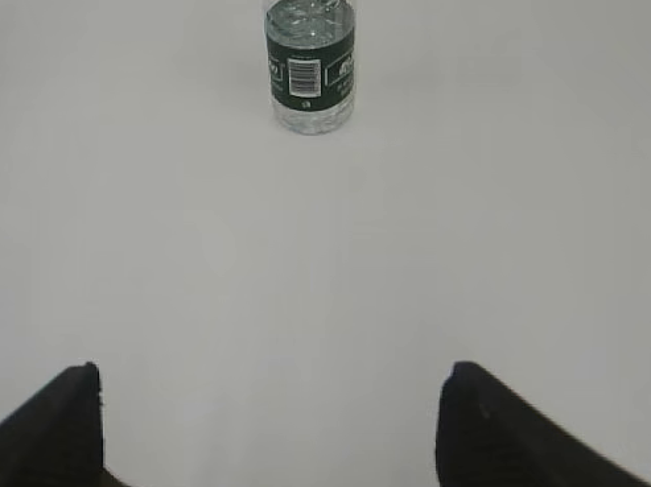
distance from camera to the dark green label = 43.3 cm.
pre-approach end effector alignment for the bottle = 3.3 cm to the right, 4.7 cm up.
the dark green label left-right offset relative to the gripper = 3.7 cm to the right.
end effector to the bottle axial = 32.6 cm.
